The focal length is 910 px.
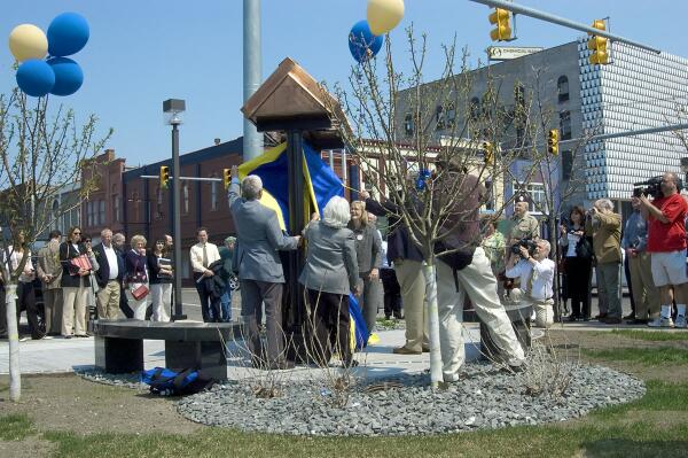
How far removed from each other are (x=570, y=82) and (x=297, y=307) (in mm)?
52776

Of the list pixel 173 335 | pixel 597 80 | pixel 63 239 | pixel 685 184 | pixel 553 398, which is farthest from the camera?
pixel 597 80

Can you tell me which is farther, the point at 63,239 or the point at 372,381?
the point at 63,239

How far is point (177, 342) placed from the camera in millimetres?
8758

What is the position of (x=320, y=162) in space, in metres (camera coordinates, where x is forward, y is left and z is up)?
(10.31, 0.27, 0.76)

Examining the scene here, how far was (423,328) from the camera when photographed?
10.3 metres

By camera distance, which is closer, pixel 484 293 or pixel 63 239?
pixel 484 293

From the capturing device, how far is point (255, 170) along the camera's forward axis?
404 inches

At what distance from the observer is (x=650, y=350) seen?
379 inches

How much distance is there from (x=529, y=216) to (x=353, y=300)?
4.37 metres

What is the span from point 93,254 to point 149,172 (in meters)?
51.2

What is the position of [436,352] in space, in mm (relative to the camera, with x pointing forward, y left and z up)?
(7395, -753, -1011)

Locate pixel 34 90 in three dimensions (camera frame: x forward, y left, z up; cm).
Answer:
(914, 312, 140)

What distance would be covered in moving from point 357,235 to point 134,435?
5.62 meters

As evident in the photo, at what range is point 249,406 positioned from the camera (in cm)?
722

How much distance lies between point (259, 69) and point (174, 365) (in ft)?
13.7

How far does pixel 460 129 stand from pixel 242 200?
280 cm

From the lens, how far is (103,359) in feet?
33.1

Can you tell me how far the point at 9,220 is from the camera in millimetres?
8555

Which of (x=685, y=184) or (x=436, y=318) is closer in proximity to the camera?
(x=436, y=318)

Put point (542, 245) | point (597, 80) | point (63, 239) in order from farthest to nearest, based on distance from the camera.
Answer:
point (597, 80), point (63, 239), point (542, 245)

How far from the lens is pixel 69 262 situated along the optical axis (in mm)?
14984

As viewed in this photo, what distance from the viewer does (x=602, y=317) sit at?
14.0 metres
